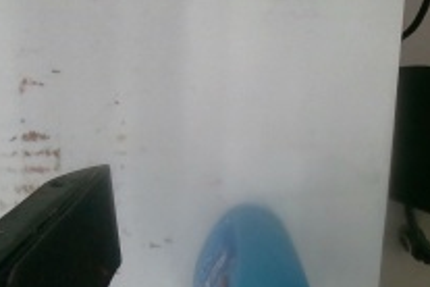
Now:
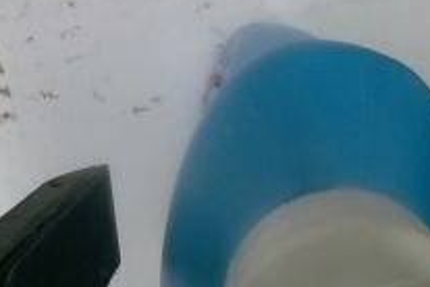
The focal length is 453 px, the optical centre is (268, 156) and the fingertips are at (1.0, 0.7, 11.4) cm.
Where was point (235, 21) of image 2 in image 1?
[236, 196]
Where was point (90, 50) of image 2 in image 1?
[128, 200]
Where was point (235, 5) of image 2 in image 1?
[238, 185]
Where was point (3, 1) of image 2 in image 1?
[74, 157]
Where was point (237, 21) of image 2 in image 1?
[237, 197]
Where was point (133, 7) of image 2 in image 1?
[166, 175]
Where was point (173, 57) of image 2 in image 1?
[187, 213]
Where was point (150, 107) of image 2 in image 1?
[163, 245]
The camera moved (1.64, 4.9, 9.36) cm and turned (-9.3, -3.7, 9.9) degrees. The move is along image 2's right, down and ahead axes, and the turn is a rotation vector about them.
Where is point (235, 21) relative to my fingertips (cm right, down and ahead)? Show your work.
Match in image 1: (236, 196)
Lens distortion: small
With the camera's turn undone = (236, 196) rotated by (9.3, 3.7, -9.9) degrees = (266, 125)
Disparity in y = 125 - 21 = 104 px
Pixels from centre = 125 - 156 = -31 px
Depth = (focal length * move down - pixels from centre * move ahead) / disparity = (453 * 4.9 - (-31) * 9.36) / 104 = (2219.7 - (-290.16)) / 104 = 2509.86 / 104 = 24.1 cm
Right of the camera = (x - centre x) * depth / focal length = (235 - 268) * 24.1 / 453 = -1.8 cm
Down from the camera = (y - centre y) * depth / focal length = (21 - 156) * 24.1 / 453 = -7.2 cm
Offset = (right, down, depth) - fingertips = (-1.8, -7.2, 24.1) - (1.0, 0.7, 11.4) = (-2.8, -7.9, 12.7) cm
Between the fingers? no
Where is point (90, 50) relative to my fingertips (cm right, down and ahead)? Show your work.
Match in image 1: (128, 200)
Lens distortion: small
With the camera's turn undone = (128, 200) rotated by (9.3, 3.7, -9.9) degrees = (163, 147)
Disparity in y = 147 - 50 = 97 px
Pixels from centre = 147 - 156 = -9 px
Depth = (focal length * move down - pixels from centre * move ahead) / disparity = (453 * 4.9 - (-9) * 9.36) / 97 = (2219.7 - (-84.24)) / 97 = 2303.94 / 97 = 23.8 cm
Right of the camera = (x - centre x) * depth / focal length = (90 - 268) * 23.8 / 453 = -9.4 cm
Down from the camera = (y - centre y) * depth / focal length = (50 - 156) * 23.8 / 453 = -5.6 cm
Offset = (right, down, depth) - fingertips = (-9.4, -5.6, 23.8) - (1.0, 0.7, 11.4) = (-10.4, -6.3, 12.4) cm
Between the fingers? no
